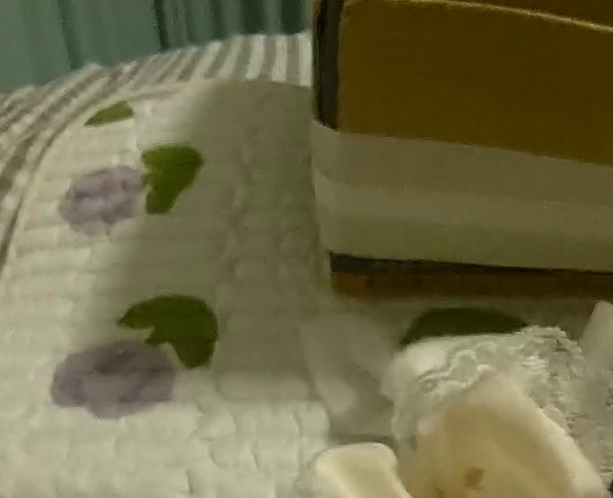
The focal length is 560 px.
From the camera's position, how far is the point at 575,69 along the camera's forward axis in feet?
0.443

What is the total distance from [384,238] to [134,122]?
17.9 centimetres

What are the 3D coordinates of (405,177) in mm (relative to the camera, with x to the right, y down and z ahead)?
(28, -22, 166)

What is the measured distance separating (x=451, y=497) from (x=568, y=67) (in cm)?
11.5

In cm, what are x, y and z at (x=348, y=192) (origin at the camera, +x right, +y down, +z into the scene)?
(1.2, -1.7, 17.1)

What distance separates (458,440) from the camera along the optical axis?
0.083 m

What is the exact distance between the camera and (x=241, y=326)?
0.203 m

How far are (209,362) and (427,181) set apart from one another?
0.306 feet

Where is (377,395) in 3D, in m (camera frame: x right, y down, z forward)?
(0.022, 0.046, 0.173)

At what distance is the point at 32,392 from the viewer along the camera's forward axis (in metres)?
0.183

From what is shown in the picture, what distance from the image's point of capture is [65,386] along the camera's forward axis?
0.185 meters

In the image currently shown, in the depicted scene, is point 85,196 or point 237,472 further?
point 85,196

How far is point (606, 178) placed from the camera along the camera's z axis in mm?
156

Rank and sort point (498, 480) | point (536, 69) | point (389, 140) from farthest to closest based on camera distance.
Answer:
point (389, 140), point (536, 69), point (498, 480)

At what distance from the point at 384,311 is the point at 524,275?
0.052 m

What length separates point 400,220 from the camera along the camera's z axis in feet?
0.578

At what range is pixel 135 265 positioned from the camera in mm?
234

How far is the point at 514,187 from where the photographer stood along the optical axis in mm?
163

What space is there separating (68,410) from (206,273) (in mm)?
78

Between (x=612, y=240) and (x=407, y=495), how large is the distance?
13.3 cm

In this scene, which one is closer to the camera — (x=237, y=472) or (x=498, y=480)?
(x=498, y=480)

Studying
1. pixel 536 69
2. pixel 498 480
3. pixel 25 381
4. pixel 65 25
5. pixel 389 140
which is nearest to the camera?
pixel 498 480

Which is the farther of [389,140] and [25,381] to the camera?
[25,381]
